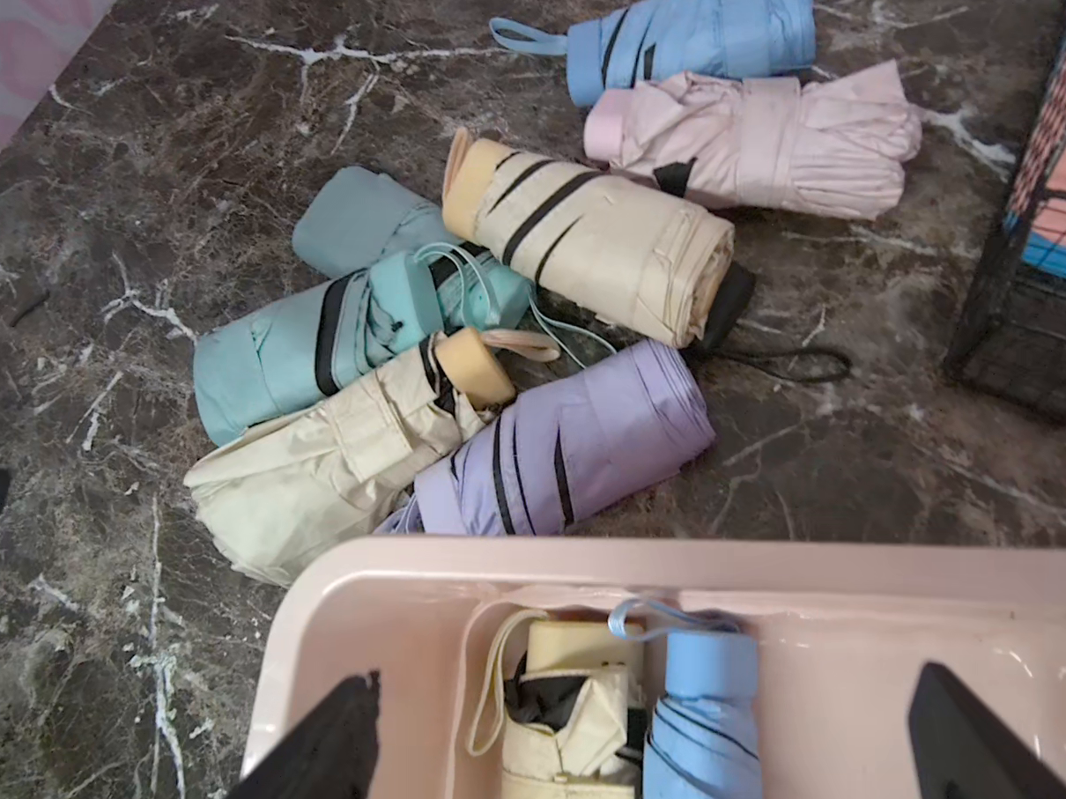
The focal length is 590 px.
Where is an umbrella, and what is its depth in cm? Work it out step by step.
Location: (758, 142)
Edges: (588, 157), (920, 137)
Span in the image = √((920 − 588)² + (157 − 137)²) = 333 px
Physical span ≈ 17.5 cm
Depth = focal length × physical span / span in the image = 590 × 17.5 / 333 = 31.0 cm
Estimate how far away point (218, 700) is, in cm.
33.1
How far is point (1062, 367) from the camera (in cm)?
29.6
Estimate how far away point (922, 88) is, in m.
0.362
